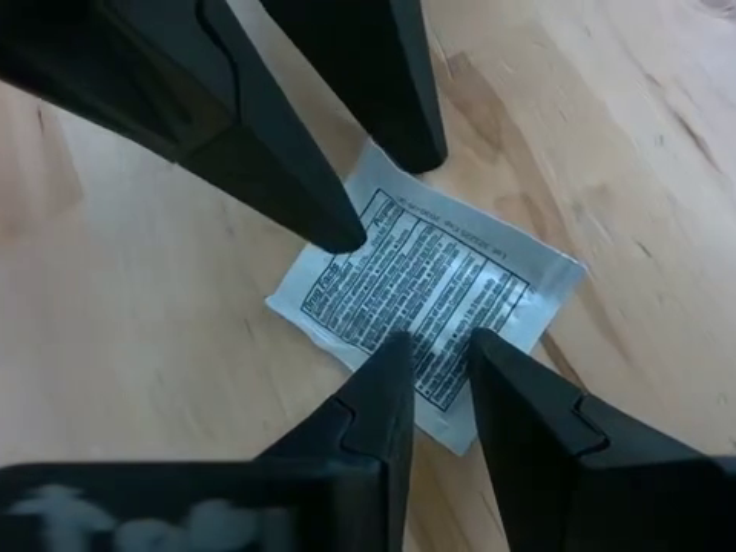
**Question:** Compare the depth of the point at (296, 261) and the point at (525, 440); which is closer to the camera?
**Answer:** That's the point at (525, 440).

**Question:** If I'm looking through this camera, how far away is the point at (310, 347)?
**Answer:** That's 10.8 centimetres.

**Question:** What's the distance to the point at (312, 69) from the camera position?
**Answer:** 12.7 centimetres, roughly.

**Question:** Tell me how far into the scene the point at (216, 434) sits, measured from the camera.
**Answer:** Estimated at 10.9 centimetres.

